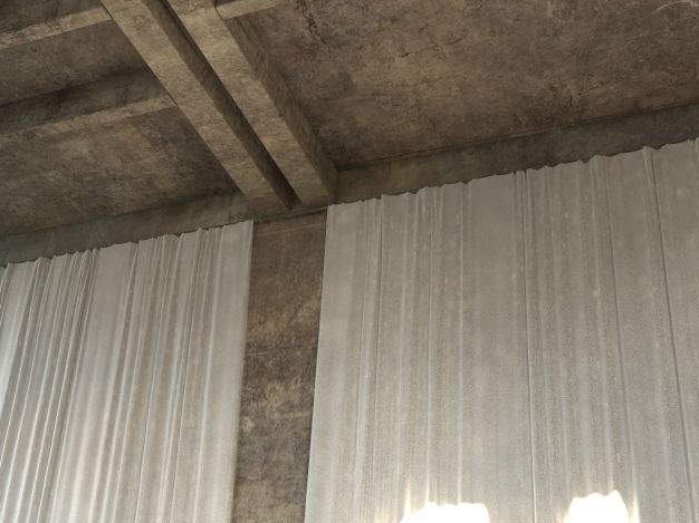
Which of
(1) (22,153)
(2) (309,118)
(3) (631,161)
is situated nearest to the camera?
(3) (631,161)

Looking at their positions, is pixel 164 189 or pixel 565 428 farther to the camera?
pixel 164 189

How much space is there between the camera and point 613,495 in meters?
9.77

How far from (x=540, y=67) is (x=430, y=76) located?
1.29 meters

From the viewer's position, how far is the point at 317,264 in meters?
12.9

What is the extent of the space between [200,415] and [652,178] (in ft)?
20.1

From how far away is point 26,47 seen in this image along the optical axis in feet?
38.8

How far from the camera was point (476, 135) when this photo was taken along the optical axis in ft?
42.2

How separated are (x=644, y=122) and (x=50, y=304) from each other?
330 inches

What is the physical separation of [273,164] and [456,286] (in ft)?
10.3

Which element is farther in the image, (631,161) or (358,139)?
(358,139)

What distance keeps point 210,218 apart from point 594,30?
5753 millimetres

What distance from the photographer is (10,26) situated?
35.9ft

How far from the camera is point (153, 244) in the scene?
13866mm

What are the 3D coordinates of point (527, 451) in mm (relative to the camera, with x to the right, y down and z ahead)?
(1905, 2030, 10407)

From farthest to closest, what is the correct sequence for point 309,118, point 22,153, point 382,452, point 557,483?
point 22,153
point 309,118
point 382,452
point 557,483

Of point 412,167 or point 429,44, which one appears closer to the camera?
point 429,44

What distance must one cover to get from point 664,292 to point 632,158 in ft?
6.10

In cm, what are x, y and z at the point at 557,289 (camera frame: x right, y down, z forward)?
(237, 33, 1127)

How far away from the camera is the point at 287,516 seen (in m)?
11.1

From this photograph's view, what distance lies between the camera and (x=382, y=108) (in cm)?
1251

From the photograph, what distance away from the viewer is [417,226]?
12.4 m

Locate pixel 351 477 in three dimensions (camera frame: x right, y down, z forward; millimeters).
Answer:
(21, 2462, 10994)
